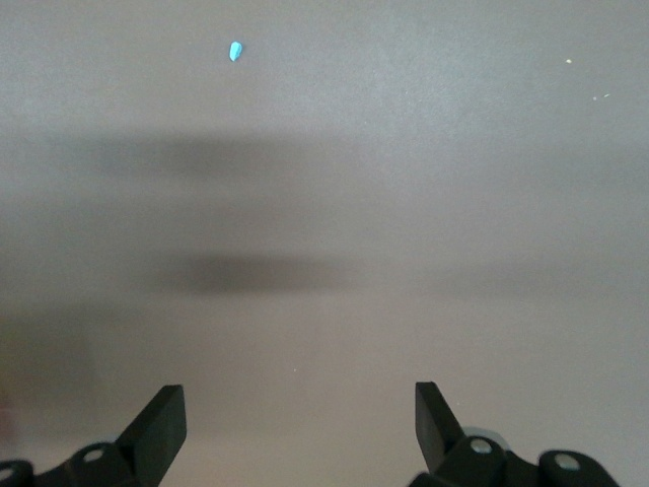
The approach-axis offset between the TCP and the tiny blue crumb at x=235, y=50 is 0.133 m.
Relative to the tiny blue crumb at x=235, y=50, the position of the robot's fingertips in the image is lower.
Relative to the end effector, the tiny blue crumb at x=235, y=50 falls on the left.
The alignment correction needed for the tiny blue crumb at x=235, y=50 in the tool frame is 0.052 m left and 0.183 m up.
